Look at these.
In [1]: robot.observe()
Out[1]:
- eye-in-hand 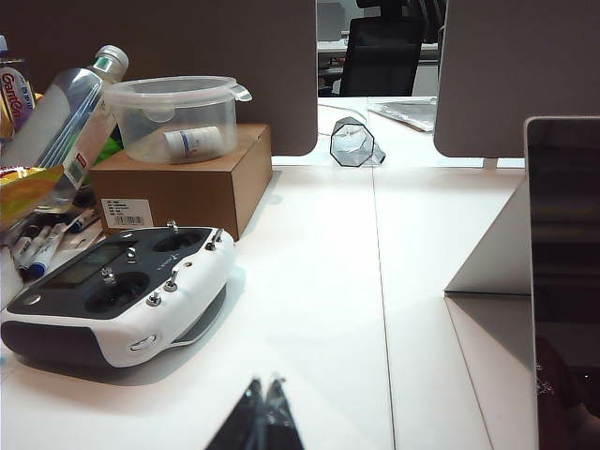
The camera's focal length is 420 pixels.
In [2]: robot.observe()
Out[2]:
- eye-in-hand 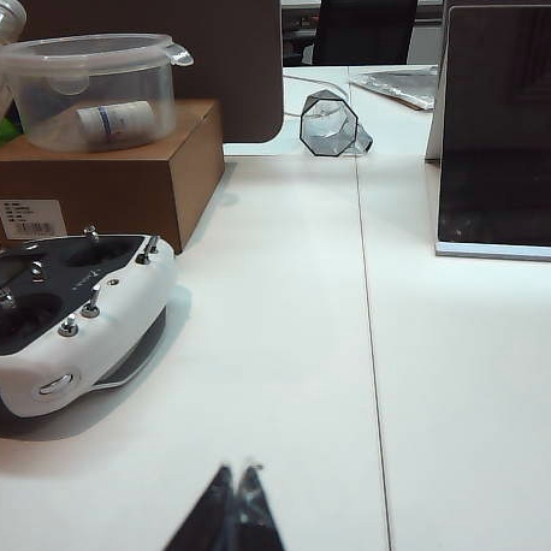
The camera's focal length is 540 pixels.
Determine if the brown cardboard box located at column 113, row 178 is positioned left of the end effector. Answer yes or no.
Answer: yes
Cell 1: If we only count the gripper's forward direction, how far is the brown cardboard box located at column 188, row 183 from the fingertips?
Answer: 37.3 cm
